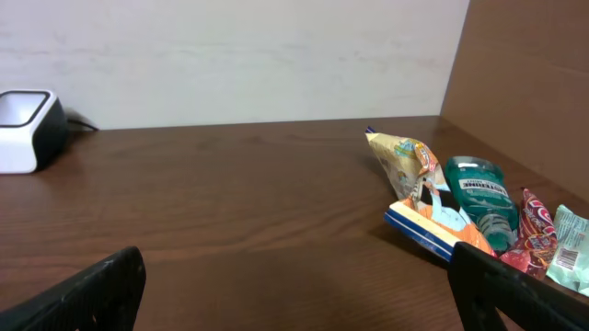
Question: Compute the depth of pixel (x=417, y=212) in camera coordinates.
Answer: Approx. 10.9 in

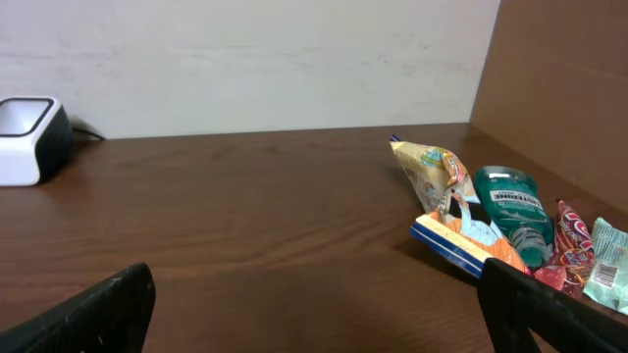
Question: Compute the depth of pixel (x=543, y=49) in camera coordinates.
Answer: Approx. 20.8 in

